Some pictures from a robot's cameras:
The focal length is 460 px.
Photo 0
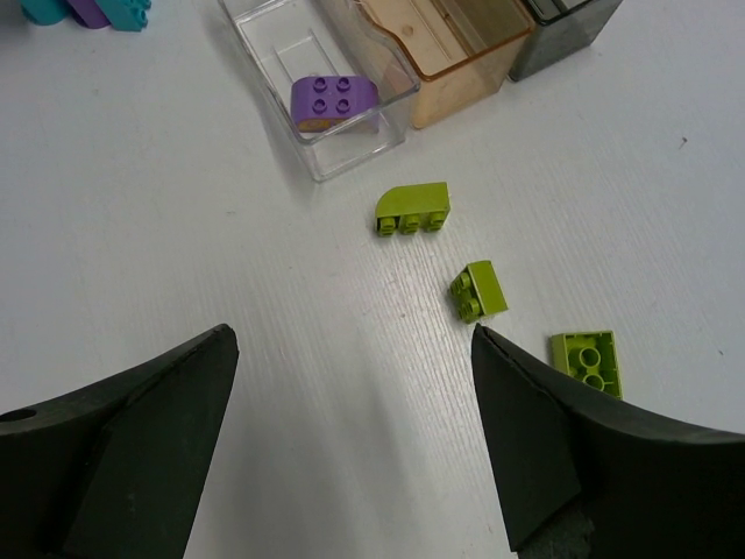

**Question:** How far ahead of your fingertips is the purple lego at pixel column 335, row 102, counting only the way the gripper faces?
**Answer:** 210 millimeters

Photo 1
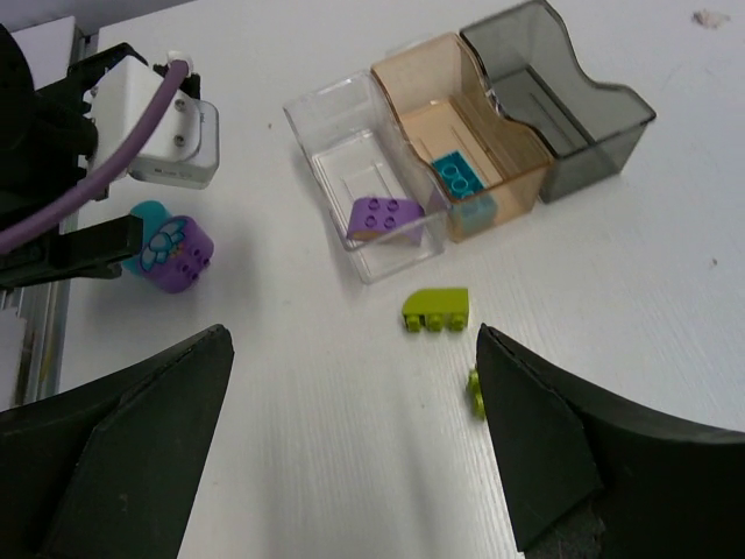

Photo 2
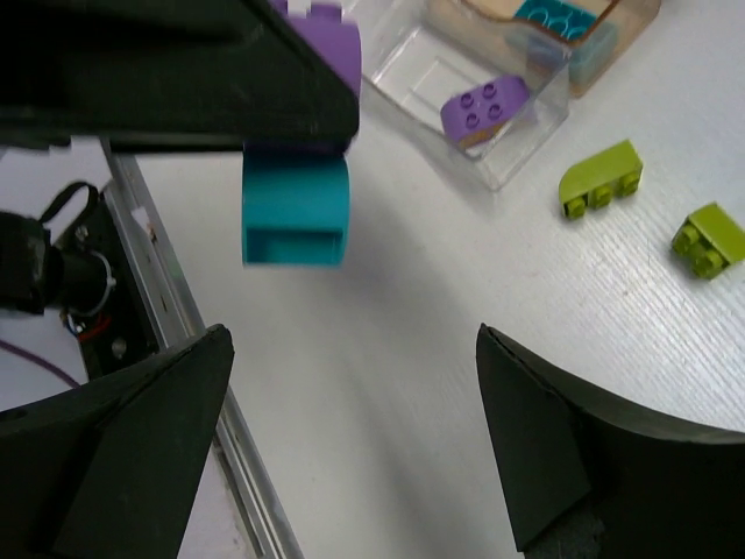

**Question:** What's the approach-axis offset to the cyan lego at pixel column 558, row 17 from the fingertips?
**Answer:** 242 millimeters

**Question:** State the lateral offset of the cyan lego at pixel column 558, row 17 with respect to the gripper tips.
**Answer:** 127 millimeters to the right

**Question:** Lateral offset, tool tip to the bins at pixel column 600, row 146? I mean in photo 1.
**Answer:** 167 millimeters to the right

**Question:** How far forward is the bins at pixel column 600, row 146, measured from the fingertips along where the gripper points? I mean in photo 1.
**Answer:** 201 millimeters

